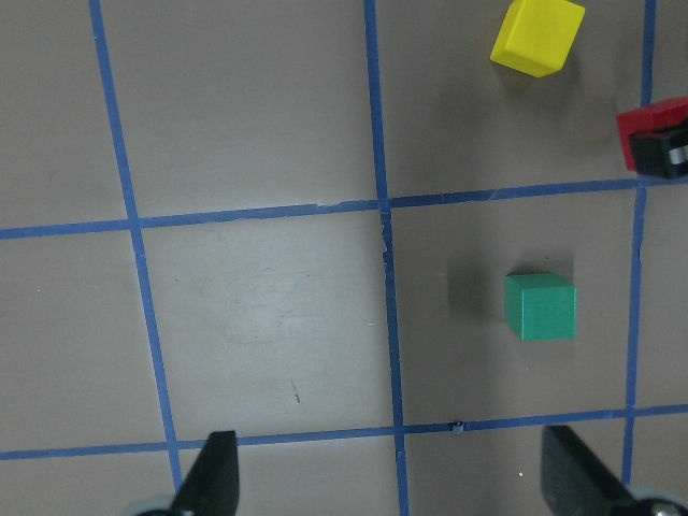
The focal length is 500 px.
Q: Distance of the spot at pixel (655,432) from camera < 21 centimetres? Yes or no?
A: No
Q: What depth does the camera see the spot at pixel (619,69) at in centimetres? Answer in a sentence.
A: The estimated depth of the spot at pixel (619,69) from the camera is 44.5 centimetres.
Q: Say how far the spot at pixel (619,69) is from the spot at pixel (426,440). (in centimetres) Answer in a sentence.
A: Measured in 3D, the distance from the spot at pixel (619,69) to the spot at pixel (426,440) is 40.5 centimetres.
